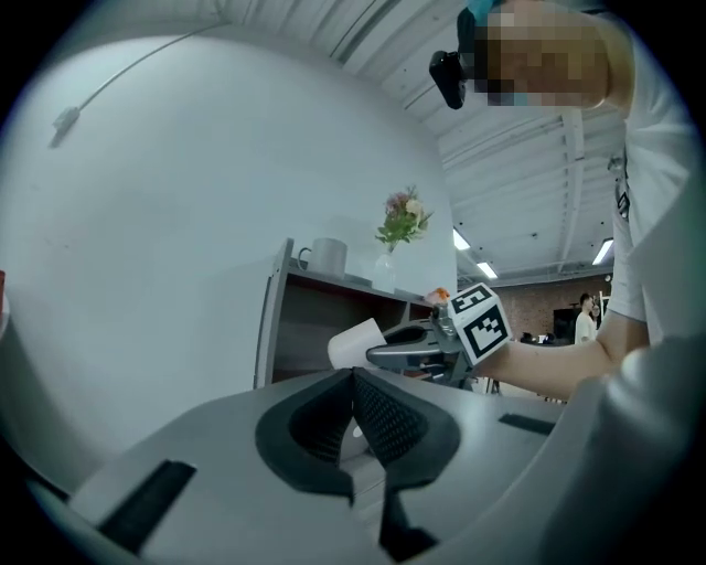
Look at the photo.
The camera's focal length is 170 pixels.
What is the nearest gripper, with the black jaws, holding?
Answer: Nothing that can be seen
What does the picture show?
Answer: A fisheye view past black gripper jaws shows a person in a white shirt using a hand-held gripper with a white cup near a gray shelf.
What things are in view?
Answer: There are black gripper jaws, a second gripper with a marker cube, a white cup, a mug, a vase of flowers, a gray shelf and people.
Work out how far the cup at (355, 344) is from the camera's viewpoint. Report lengths in cm.
Answer: Approximately 24.3 cm.
